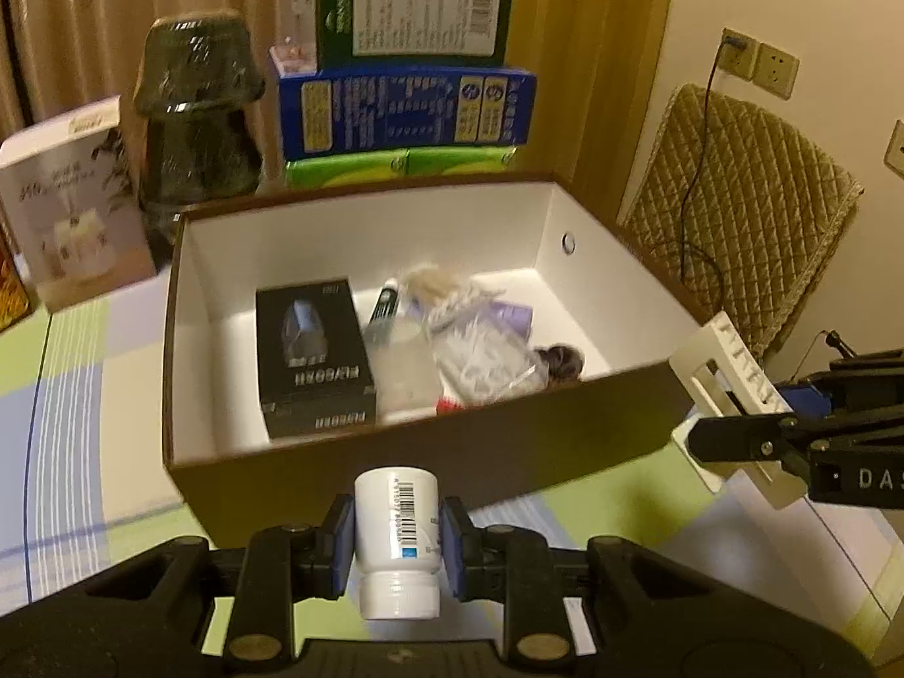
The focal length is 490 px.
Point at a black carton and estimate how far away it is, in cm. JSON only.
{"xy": [312, 368], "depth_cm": 33.6}
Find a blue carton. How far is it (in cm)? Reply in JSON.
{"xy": [385, 106], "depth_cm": 44.0}
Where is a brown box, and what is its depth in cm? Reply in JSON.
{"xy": [514, 231], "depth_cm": 45.9}
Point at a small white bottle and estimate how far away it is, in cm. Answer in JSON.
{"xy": [396, 502], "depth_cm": 13.9}
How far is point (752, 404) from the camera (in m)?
0.159
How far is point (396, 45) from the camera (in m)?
0.398
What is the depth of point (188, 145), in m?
0.389
